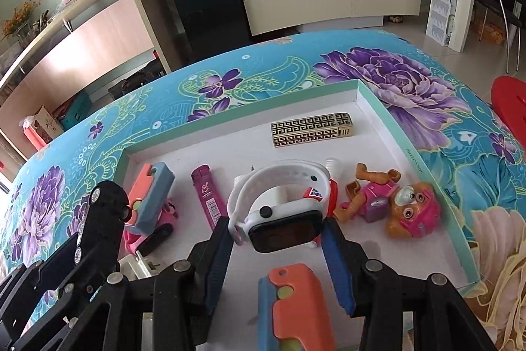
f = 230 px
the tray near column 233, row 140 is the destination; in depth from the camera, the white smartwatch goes farther
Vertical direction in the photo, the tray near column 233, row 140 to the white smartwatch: down.
